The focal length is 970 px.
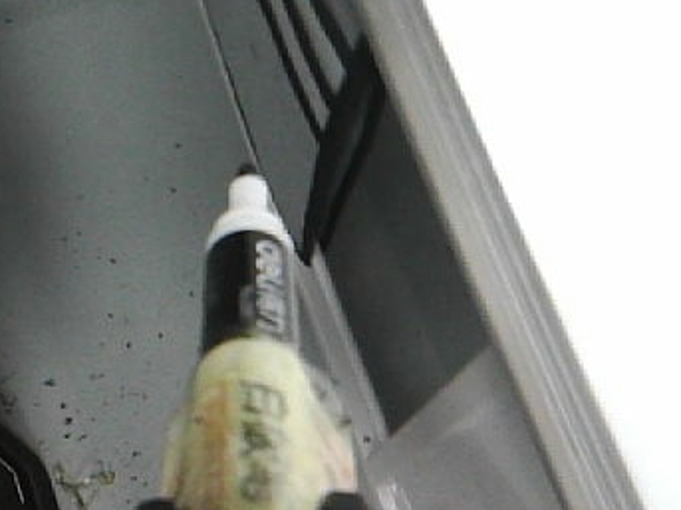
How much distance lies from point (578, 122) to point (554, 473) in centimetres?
9.3

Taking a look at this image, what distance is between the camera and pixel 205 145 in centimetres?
117.9

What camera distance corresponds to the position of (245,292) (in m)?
0.14

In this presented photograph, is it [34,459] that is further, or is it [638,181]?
[34,459]

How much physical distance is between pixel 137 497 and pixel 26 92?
520 mm

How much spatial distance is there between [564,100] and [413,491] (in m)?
0.38

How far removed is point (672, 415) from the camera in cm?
24.9

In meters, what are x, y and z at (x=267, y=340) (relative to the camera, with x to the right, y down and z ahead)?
(-0.010, 0.012, 0.136)

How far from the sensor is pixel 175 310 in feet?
3.61

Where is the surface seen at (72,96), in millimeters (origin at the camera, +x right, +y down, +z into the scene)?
(-330, -196, 1188)

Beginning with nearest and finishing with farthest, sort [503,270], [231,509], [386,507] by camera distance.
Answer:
1. [231,509]
2. [503,270]
3. [386,507]

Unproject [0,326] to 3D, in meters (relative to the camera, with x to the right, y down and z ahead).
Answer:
(-0.385, 0.080, 1.072)

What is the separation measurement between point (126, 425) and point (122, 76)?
441 mm

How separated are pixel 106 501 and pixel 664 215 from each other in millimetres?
874

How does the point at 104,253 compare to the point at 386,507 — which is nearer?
the point at 386,507

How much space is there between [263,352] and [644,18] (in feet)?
0.55

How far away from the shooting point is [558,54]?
10.64 inches

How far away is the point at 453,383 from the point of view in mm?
443

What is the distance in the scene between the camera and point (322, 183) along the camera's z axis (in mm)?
566

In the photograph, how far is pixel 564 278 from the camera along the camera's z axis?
267 mm

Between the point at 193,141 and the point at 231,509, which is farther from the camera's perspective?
the point at 193,141

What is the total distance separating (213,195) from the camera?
115.6 cm

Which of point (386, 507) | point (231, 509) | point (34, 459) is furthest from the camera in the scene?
point (34, 459)
